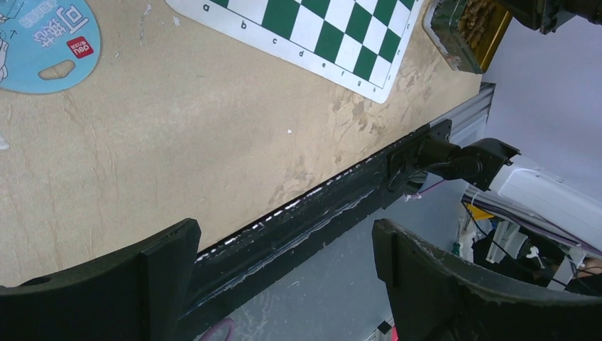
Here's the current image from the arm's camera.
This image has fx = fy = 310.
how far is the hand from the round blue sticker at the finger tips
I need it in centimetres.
20.6 cm.
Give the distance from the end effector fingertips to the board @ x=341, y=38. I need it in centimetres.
29.0 cm.
